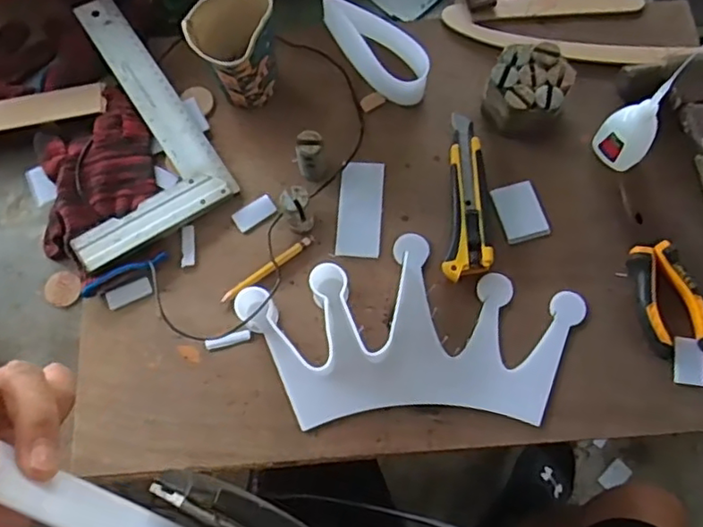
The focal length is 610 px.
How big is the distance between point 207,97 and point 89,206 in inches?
6.03

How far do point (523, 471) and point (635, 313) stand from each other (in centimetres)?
71.8

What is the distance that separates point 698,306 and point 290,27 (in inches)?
18.02

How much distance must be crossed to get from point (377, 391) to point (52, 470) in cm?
30.4

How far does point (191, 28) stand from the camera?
52.2cm

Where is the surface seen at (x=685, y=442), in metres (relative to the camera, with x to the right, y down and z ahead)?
(0.653, 0.350, 1.191)

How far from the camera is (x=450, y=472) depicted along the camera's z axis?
46.91 inches

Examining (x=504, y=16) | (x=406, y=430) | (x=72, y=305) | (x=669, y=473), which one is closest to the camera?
(x=406, y=430)

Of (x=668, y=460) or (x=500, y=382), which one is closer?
(x=500, y=382)

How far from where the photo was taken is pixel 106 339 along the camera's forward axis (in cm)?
52.5

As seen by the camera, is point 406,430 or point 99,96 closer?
point 406,430

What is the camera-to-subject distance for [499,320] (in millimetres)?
522

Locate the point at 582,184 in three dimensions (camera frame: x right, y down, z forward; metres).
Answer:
(0.214, -0.073, 0.563)

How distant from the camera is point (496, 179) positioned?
1.858ft

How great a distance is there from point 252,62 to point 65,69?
22.0 cm

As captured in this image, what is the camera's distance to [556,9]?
2.019ft

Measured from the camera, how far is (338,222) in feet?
1.810

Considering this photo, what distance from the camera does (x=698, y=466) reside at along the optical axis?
118.2cm

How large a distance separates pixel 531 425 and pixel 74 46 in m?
0.570

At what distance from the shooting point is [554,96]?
0.533 meters

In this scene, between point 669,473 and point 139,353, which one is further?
point 669,473

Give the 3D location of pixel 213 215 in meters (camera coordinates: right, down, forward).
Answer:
(-0.127, -0.044, 0.561)

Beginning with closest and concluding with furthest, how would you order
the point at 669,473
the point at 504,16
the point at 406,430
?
the point at 406,430
the point at 504,16
the point at 669,473
